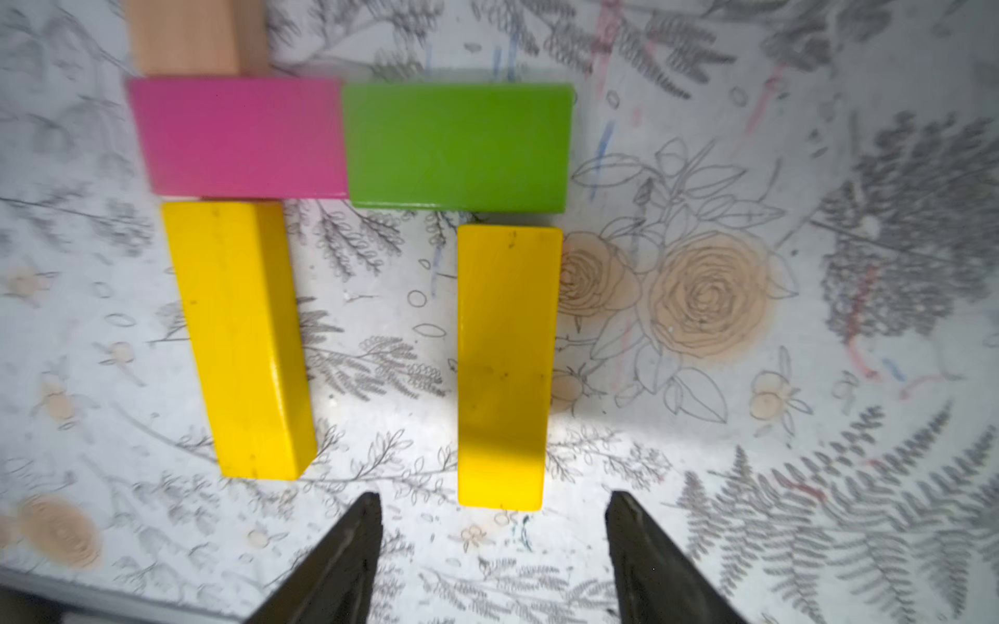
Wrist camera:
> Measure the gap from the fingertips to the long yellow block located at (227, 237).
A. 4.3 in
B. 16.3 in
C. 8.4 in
A.
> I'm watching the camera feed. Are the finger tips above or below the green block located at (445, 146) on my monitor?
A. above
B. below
B.
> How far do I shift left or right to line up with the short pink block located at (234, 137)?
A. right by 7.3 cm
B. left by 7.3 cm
B.
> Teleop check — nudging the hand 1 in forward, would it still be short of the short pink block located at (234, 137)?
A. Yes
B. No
A.
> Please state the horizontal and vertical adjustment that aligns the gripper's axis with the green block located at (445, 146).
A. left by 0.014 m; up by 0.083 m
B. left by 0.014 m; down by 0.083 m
A.
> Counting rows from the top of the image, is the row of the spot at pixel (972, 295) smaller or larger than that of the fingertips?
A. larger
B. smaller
B.
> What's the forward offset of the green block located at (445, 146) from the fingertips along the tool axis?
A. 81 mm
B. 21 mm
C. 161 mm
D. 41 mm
D.
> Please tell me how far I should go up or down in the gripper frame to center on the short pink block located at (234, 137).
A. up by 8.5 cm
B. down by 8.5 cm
A.
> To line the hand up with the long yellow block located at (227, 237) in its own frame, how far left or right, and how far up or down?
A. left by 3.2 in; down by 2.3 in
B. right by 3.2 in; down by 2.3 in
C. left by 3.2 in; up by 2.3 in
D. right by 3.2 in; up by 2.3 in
C.
